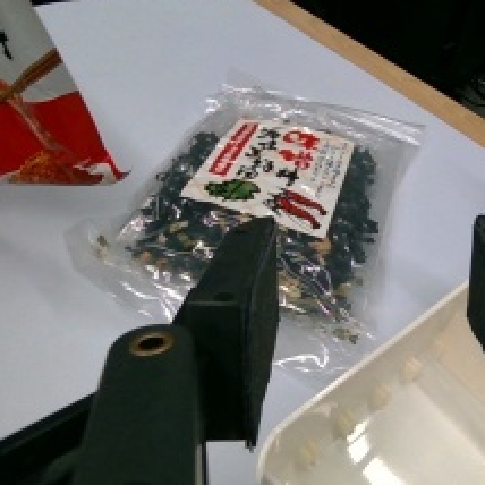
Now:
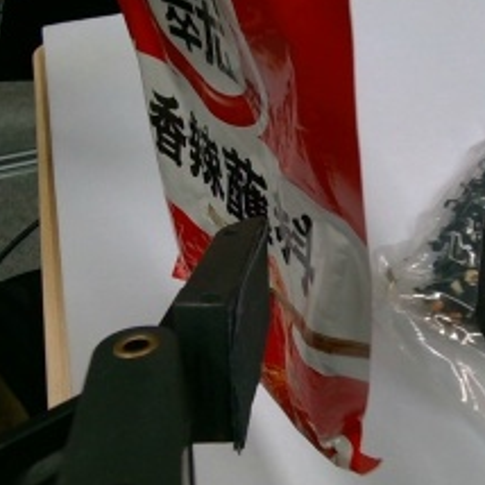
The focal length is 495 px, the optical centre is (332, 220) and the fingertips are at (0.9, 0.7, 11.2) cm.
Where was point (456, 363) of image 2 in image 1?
[164, 299]
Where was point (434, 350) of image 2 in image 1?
[142, 294]
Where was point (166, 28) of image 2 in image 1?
out of view
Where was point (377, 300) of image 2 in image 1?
[88, 262]
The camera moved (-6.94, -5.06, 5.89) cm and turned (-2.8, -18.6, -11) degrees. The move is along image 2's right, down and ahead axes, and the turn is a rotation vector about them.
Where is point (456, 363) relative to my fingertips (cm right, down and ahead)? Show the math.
Same point in image 1: (164, 299)
Lens distortion: small
With the camera's turn undone = (164, 299) rotated by (2.8, 18.6, 11) degrees = (321, 254)
Shift in x = 321 - 456 = -135 px
Pixels from centre = 321 - 332 = -11 px
Depth = (focal length × move right - pixels from centre × move ahead) / shift = (495 × (-6.94) - (-11) × 5.89) / (-135) = (-3435.3 - (-64.79)) / (-135) = -3370.51 / (-135) = 25.0 cm
Right of the camera = (x - centre x) × depth / focal length = (456 - 332) × 25.0 / 495 = 6.3 cm
Down from the camera = (y - centre y) × depth / focal length = (363 - 220) × 25.0 / 495 = 7.2 cm
From the fingertips = (right, down, depth) - fingertips = (6.3, 7.2, 25.0) - (0.9, 0.7, 11.2) = (5.4, 6.5, 13.8) cm
If I closed now, would that point be between the fingertips? no
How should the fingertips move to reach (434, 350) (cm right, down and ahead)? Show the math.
Same point in image 1: (142, 294)
Lens distortion: small
With the camera's turn undone = (142, 294) rotated by (2.8, 18.6, 11) degrees = (303, 245)
Shift in x = 303 - 434 = -131 px
Pixels from centre = 303 - 332 = -29 px
Depth = (focal length × move right - pixels from centre × move ahead) / shift = (495 × (-6.94) - (-29) × 5.89) / (-131) = (-3435.3 - (-170.81)) / (-131) = -3264.49 / (-131) = 24.9 cm
Right of the camera = (x - centre x) × depth / focal length = (434 - 332) × 24.9 / 495 = 5.1 cm
Down from the camera = (y - centre y) × depth / focal length = (350 - 220) × 24.9 / 495 = 6.5 cm
From the fingertips = (right, down, depth) - fingertips = (5.1, 6.5, 24.9) - (0.9, 0.7, 11.2) = (4.2, 5.8, 13.7) cm
If I closed now, would that point be between the fingertips? no
